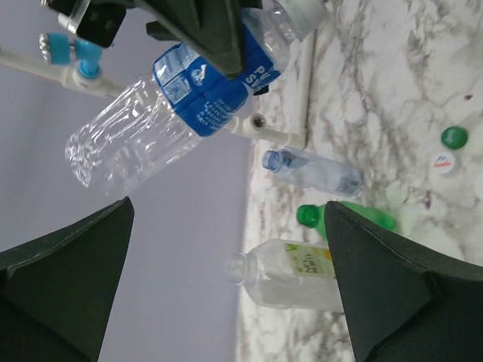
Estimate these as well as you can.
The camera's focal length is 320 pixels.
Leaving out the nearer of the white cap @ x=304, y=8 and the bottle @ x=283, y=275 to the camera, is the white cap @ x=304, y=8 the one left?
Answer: No
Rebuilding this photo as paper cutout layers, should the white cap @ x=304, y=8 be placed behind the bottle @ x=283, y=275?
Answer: No
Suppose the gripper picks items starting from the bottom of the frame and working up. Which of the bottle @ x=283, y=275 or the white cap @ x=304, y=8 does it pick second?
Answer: The white cap
